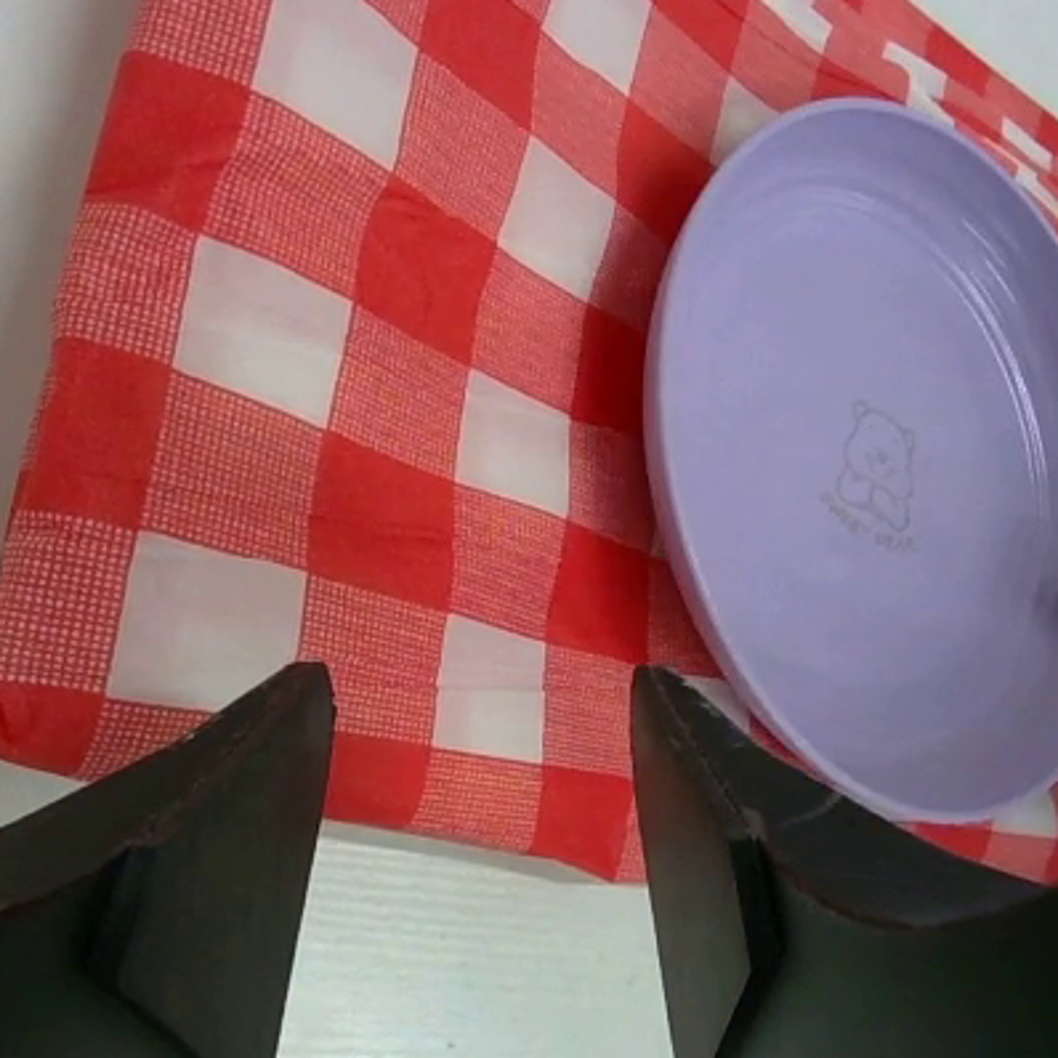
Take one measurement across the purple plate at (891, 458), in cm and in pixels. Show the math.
Physical size ≈ 19.3 cm
Opposite edges: (786, 116), (996, 811)
Apparent size = √((996 - 786)² + (811 - 116)²) = 726 px
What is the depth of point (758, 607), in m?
0.27
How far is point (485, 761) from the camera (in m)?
0.21
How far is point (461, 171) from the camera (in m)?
0.22
